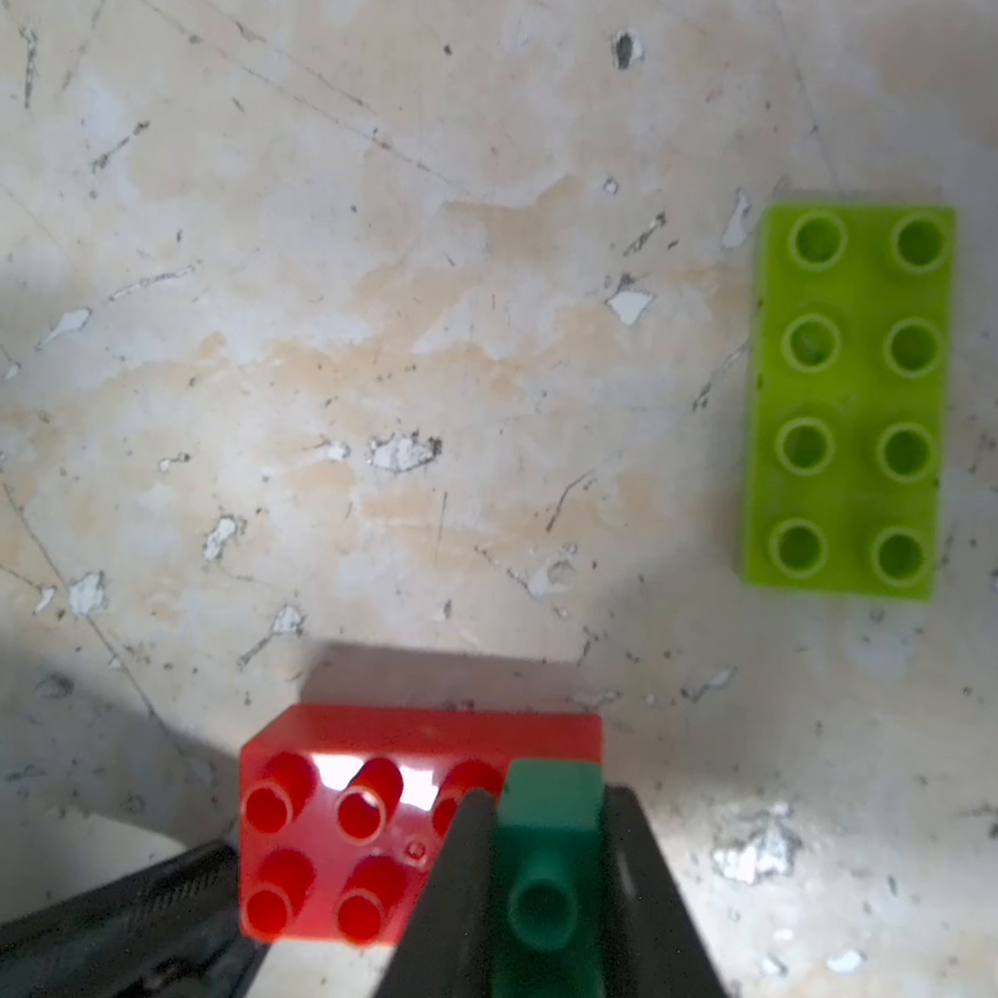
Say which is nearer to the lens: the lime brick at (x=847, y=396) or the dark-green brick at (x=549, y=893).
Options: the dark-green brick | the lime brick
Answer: the dark-green brick
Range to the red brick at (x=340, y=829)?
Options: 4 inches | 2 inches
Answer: 4 inches
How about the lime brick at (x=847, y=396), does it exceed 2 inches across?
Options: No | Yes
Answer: No
